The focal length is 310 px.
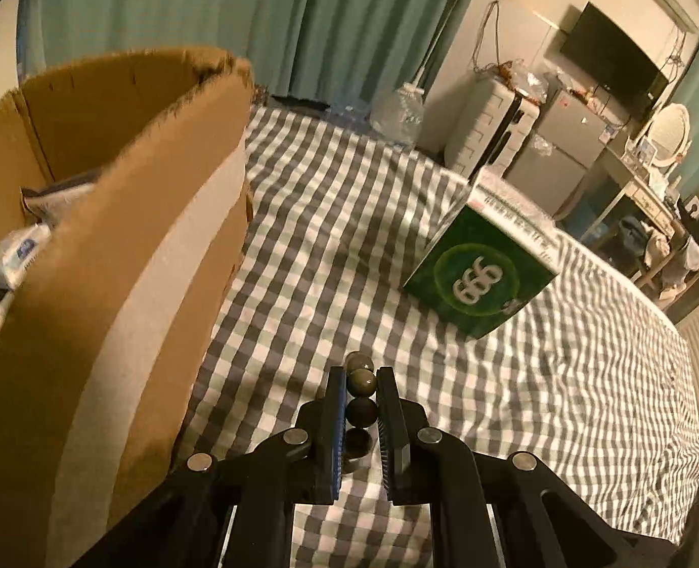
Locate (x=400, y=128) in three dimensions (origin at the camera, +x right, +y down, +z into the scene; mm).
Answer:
(222, -692, 1250)

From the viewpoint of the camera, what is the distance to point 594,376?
0.706ft

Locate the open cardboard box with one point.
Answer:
[118, 235]

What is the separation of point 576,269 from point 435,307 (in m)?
0.219

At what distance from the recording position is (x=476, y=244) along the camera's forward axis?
17.0 centimetres

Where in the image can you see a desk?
[644,194]

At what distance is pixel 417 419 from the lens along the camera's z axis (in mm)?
85

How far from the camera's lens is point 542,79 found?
112.9 centimetres

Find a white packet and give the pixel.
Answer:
(14, 255)

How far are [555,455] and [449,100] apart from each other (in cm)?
184.3

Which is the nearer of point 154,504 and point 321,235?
point 154,504

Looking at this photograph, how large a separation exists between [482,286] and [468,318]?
0.096ft

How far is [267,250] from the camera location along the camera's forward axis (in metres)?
0.204

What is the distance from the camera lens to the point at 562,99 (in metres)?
1.024

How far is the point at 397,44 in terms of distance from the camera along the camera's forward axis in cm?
136.2

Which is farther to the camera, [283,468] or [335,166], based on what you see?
[335,166]

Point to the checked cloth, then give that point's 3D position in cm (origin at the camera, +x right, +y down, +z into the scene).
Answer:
(573, 382), at (19.1, 8.2, 20.6)

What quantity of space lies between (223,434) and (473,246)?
172 millimetres

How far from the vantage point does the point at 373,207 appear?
248 millimetres

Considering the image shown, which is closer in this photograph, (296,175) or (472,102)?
(296,175)

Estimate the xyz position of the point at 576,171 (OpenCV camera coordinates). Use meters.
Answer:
(1.196, -0.616, 1.255)

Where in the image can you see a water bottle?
(396,114)
